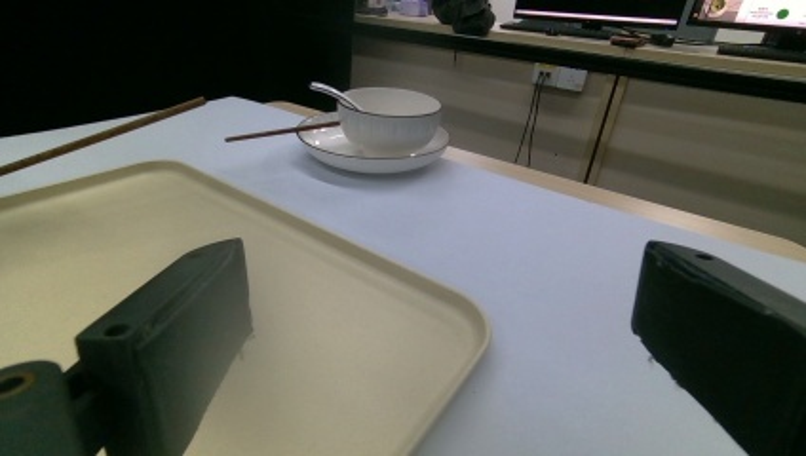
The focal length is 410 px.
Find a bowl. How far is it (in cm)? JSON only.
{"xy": [396, 126], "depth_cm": 41.3}
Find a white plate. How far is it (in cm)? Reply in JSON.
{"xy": [426, 156], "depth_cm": 43.9}
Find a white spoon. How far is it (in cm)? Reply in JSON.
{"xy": [320, 88], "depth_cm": 43.9}
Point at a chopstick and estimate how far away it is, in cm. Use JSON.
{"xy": [327, 124], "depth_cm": 50.5}
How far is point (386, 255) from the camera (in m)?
0.322
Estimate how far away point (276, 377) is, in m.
0.215
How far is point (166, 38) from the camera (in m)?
0.880
